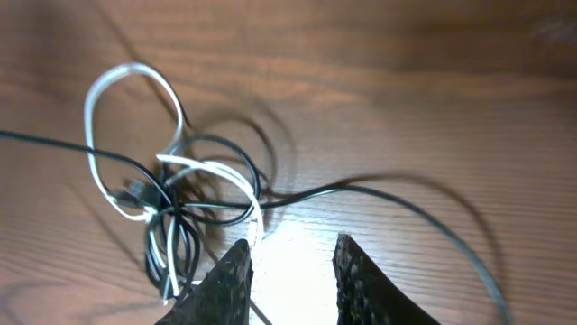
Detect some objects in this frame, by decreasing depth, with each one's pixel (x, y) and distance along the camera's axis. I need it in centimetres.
- white cable: [118, 72]; 25.9 cm
- black cable: [175, 208]; 24.2 cm

